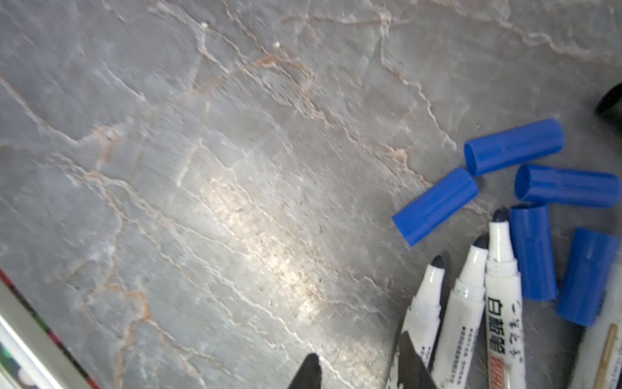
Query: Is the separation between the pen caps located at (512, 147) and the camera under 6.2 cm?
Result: No.
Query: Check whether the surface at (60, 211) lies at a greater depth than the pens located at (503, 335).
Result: Yes.
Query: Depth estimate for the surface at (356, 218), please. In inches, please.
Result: 5.1 in.
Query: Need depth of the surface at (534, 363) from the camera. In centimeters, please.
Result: 11.5 cm.
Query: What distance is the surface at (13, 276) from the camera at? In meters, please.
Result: 0.171 m.
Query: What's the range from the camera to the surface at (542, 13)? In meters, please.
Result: 0.110 m.
